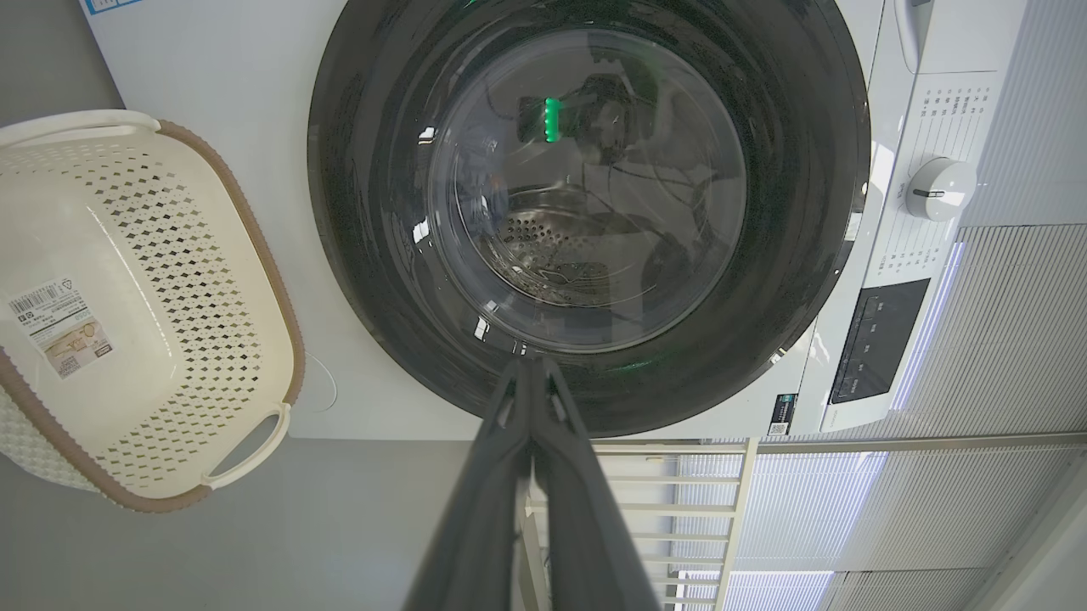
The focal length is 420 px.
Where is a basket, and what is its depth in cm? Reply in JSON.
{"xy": [170, 255], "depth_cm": 39.0}
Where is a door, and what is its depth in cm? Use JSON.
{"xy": [366, 211], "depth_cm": 35.1}
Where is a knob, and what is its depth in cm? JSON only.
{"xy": [939, 188], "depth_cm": 31.6}
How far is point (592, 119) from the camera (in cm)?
35.7
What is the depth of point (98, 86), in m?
0.353
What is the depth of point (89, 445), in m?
0.332
